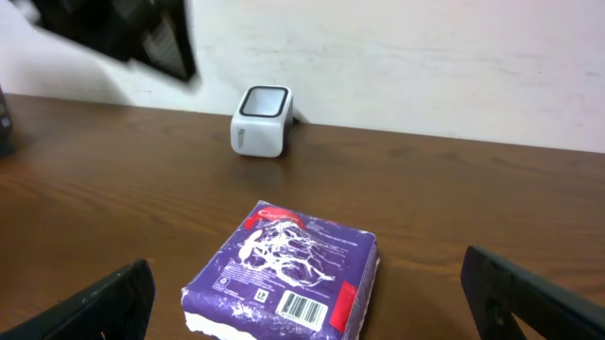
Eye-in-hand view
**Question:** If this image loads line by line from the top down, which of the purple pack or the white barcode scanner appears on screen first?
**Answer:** the white barcode scanner

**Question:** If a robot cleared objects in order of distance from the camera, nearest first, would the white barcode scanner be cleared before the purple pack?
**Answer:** no

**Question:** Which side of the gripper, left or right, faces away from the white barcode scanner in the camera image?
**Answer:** right

